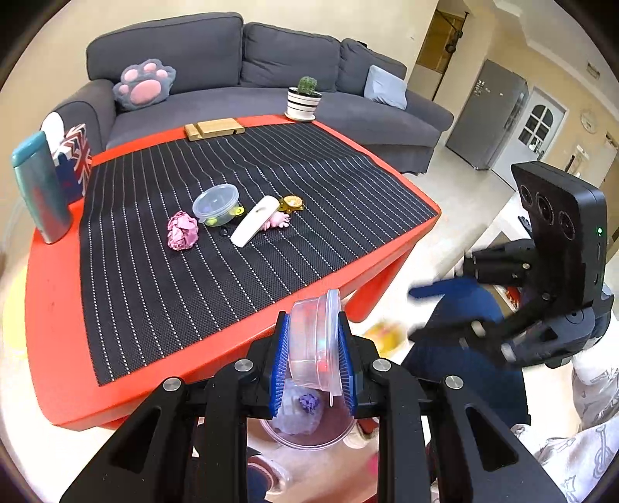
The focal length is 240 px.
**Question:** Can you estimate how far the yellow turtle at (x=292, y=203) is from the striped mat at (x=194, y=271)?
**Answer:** roughly 162 millimeters

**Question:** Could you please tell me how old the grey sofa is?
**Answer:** Sorry, the photo can't show its age.

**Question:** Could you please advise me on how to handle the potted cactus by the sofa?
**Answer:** Please hold it by its pot and keep your fingers away from any spines.

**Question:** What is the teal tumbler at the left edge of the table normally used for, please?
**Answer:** It is normally used for holding and carrying drinks.

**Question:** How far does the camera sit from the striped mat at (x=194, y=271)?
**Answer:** roughly 229 millimeters

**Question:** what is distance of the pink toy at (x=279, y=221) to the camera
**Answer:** roughly 287 millimeters

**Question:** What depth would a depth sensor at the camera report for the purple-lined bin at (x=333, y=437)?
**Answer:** roughly 379 millimeters

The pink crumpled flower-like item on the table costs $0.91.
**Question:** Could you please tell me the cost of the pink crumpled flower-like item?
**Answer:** It costs $0.91.

